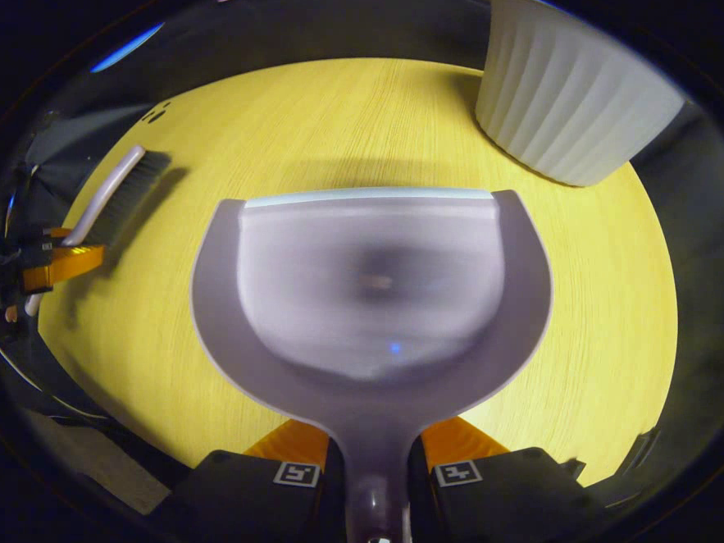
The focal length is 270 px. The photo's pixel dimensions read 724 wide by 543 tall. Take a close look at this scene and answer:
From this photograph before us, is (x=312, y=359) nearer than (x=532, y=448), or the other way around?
(x=532, y=448)

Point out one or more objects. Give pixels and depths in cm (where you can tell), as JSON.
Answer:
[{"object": "dustpan", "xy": [371, 298], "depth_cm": 16.1}, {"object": "tabletop", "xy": [585, 327], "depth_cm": 15.2}, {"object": "broom", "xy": [114, 192]}]

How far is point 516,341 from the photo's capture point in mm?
120

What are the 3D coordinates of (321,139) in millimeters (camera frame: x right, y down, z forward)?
(-41, -150, 229)

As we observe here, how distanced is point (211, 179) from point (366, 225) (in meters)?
0.187

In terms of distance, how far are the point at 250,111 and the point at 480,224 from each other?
31.9 centimetres

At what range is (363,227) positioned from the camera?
0.168 m

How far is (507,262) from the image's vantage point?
0.155 meters

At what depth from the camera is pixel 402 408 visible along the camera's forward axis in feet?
0.379

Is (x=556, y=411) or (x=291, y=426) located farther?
(x=556, y=411)

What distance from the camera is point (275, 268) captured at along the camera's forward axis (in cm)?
16.9

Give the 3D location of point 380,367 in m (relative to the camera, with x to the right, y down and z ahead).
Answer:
(0.010, 0.065, 0.147)

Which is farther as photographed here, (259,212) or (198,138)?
(198,138)

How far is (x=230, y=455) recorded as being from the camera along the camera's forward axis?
0.063 m

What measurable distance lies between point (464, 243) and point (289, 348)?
5.37 inches

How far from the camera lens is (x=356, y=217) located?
0.551 feet

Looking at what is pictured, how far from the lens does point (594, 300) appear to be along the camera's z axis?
0.517 feet

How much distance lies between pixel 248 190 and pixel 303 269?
4.64 inches
